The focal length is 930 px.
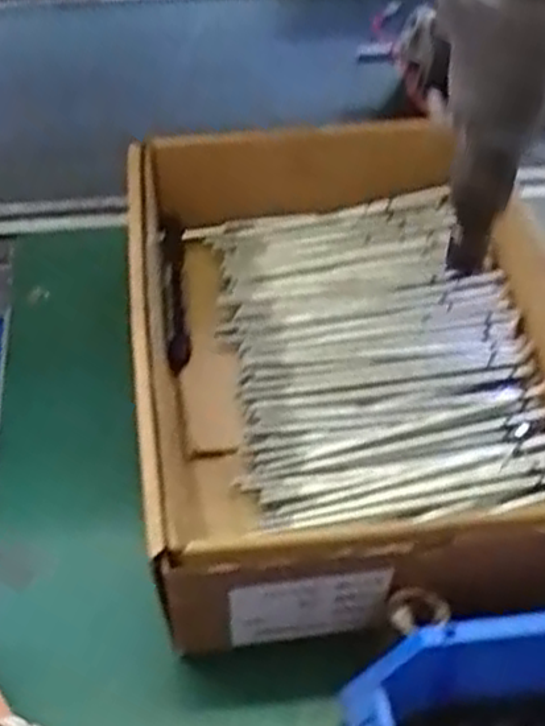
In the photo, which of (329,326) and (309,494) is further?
(329,326)

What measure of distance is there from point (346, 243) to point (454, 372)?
151 mm

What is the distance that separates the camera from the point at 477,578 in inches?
18.81

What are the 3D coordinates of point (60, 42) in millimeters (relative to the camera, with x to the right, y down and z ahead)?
(-240, -360, 1084)

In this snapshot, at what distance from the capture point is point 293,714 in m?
0.466

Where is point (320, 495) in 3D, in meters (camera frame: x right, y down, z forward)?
(0.028, 0.078, 0.535)

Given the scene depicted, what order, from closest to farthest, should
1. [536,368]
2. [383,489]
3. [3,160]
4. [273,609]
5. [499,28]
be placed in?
[499,28]
[273,609]
[383,489]
[536,368]
[3,160]

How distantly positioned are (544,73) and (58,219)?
0.579 meters

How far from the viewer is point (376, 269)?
675 millimetres

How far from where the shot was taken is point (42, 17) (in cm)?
109.6

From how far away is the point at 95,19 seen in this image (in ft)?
3.610

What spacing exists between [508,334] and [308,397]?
0.142 meters

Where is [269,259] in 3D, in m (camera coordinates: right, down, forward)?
(-0.002, -0.074, 0.684)

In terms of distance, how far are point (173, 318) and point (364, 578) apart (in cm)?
26.1

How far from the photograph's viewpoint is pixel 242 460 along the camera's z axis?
568mm

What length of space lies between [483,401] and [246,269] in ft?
0.670

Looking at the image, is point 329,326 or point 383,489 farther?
point 329,326

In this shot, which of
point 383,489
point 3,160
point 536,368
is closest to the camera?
point 383,489

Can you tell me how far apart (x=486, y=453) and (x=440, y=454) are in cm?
2.7

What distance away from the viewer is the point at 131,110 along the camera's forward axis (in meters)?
1.039

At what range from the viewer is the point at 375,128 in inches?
27.89

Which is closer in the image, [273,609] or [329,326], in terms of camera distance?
[273,609]

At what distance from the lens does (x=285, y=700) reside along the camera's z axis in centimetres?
46.5
